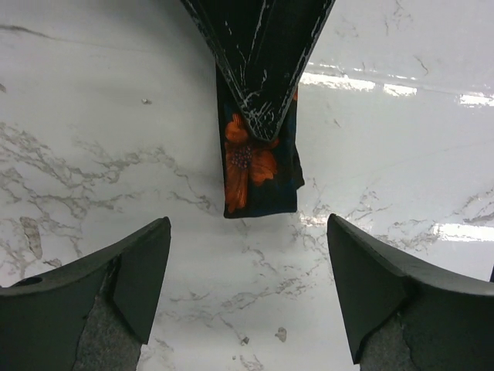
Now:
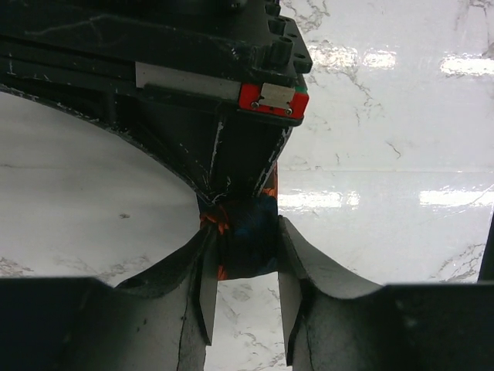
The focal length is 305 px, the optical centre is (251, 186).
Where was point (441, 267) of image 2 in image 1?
[465, 203]
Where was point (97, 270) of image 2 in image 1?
[112, 156]
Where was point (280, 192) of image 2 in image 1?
[301, 97]
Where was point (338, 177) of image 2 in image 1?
[363, 87]
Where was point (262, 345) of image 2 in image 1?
[271, 266]
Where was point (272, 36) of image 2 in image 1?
moved
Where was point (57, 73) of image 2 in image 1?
moved
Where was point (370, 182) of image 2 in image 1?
[395, 97]
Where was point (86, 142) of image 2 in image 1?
[119, 21]
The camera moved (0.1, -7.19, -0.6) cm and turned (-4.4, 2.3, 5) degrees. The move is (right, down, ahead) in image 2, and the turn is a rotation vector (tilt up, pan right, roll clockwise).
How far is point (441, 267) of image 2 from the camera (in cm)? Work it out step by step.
Same point in image 1: (465, 203)
Lens distortion: small
Corrected for the turn = (465, 203) rotated by (4.4, -2.3, -5) degrees = (447, 162)
Parallax in y = 162 - 267 = -105 px
Pixels from centre = 162 - 186 = -24 px
Depth = (focal length * move down - pixels from centre * move ahead) / parallax = (305 * (-7.19) - (-24) * (-0.6)) / (-105) = (-2192.95 - 14.4) / (-105) = -2207.35 / (-105) = 21.0 cm
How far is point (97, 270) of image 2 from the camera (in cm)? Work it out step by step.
Same point in image 1: (112, 156)
Lens distortion: small
Corrected for the turn = (112, 156) rotated by (4.4, -2.3, -5) degrees = (92, 145)
Parallax in y = 145 - 270 = -125 px
Pixels from centre = 145 - 186 = -41 px
Depth = (focal length * move down - pixels from centre * move ahead) / parallax = (305 * (-7.19) - (-41) * (-0.6)) / (-125) = (-2192.95 - 24.6) / (-125) = -2217.55 / (-125) = 17.7 cm
